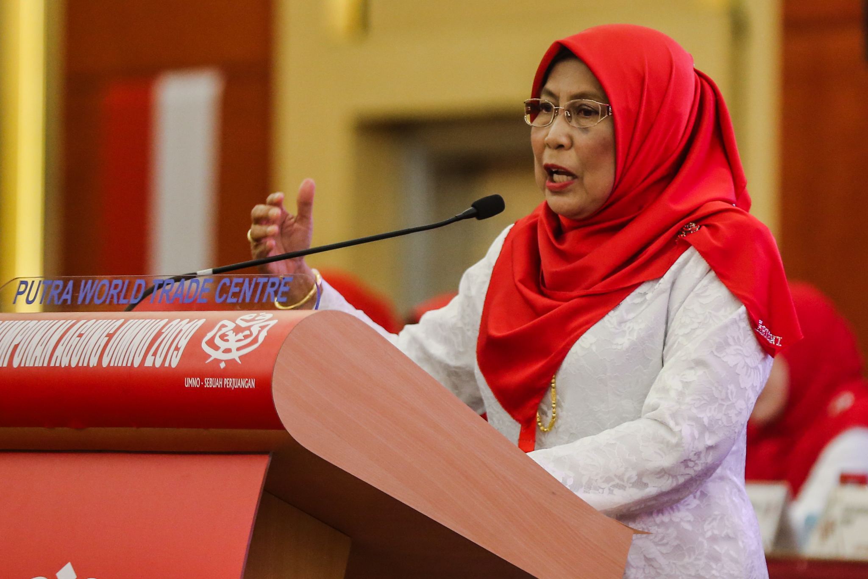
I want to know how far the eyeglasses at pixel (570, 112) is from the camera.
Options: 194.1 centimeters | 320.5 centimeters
194.1 centimeters
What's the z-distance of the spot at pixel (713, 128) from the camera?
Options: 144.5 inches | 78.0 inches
78.0 inches
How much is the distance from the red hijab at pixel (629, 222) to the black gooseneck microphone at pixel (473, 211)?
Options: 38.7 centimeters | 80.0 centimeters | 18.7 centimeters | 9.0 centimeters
18.7 centimeters
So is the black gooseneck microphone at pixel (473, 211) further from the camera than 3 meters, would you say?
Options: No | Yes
No
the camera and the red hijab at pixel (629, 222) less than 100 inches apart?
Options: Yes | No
Yes
